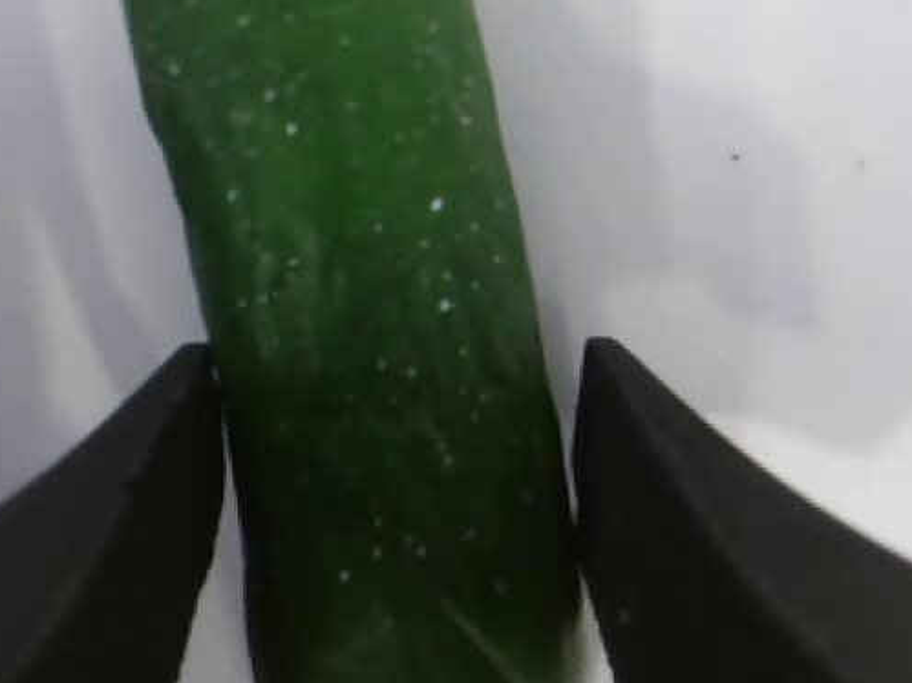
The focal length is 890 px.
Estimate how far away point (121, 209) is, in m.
0.158
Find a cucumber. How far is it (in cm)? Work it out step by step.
Pixel: (362, 285)
Edge pixels: (196, 275), (517, 212)
Size in pixels = √((517 − 196)² + (275 − 212)²) = 327 px
True size ≈ 3.8 cm
Distance from the camera = focal length × true size ÷ size in pixels = 890 × 3.8 ÷ 327 = 10.3 cm
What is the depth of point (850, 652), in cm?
5.8
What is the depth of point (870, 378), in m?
0.117
